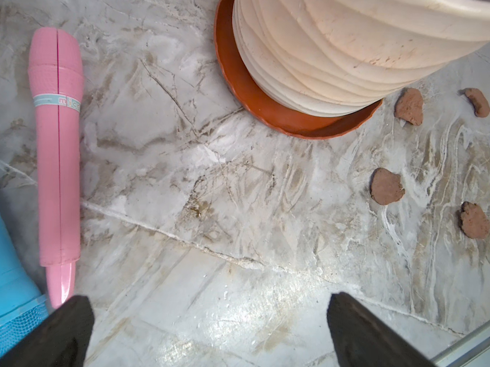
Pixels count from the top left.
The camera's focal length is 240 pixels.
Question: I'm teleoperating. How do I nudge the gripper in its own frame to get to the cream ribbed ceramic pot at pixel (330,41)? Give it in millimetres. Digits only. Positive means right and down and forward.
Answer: [80, -86, 119]

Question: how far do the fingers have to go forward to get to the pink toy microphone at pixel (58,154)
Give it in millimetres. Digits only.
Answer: 135

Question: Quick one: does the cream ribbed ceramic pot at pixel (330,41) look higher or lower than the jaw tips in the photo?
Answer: Higher

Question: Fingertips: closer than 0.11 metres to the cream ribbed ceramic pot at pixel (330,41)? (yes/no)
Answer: No

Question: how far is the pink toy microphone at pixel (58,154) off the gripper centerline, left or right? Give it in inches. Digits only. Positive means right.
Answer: -5.3

